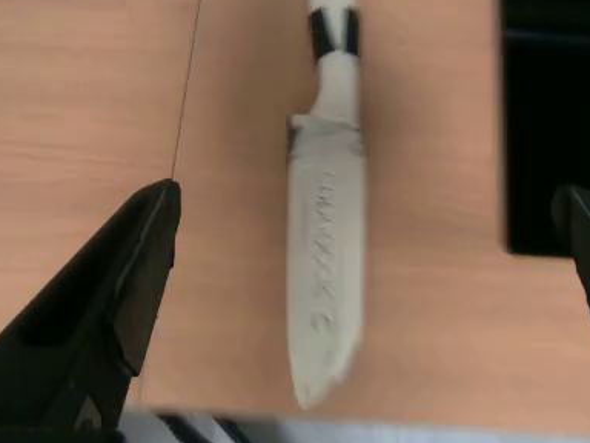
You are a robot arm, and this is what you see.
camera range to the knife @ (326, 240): 0.284 m.
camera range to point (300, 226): 0.291 m.
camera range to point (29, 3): 0.351 m.
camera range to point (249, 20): 0.342 m.
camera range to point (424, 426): 0.270 m.
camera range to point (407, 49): 0.331 m.
